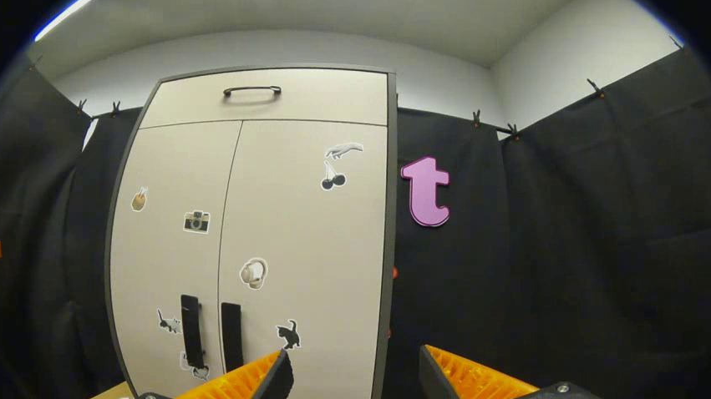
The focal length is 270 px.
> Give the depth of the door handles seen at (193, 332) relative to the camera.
The estimated depth of the door handles seen at (193, 332) from the camera is 30.9 cm.
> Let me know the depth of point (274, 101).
The camera sees point (274, 101) at a depth of 49.1 cm.
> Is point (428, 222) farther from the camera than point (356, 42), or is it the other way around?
Of point (428, 222) and point (356, 42), the one sitting further away is point (356, 42).
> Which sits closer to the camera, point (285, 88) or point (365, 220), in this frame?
In this photo, of point (285, 88) and point (365, 220), the one closer to the camera is point (365, 220).
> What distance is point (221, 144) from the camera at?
Point (221, 144) appears at a camera distance of 43.5 cm.
